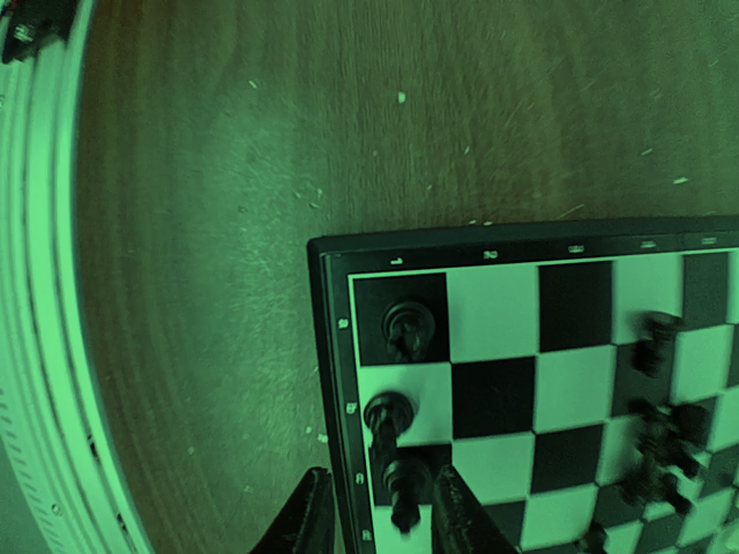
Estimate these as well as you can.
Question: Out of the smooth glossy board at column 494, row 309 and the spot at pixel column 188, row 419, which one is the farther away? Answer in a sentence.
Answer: That would be the spot at pixel column 188, row 419.

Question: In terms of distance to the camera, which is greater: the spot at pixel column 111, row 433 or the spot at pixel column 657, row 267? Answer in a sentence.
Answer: It would be the spot at pixel column 111, row 433.

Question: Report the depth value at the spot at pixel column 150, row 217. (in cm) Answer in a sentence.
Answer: The spot at pixel column 150, row 217 sits about 15.3 cm away.

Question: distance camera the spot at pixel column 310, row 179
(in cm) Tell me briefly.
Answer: Roughly 14.6 cm from the viewpoint.

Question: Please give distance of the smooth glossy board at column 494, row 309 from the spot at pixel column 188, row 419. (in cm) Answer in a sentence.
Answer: My estimate is 14.4 cm.

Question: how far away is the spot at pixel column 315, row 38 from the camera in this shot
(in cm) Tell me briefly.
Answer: Around 14.0 cm.

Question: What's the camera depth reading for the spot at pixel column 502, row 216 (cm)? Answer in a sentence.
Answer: I'd estimate 14.1 cm.

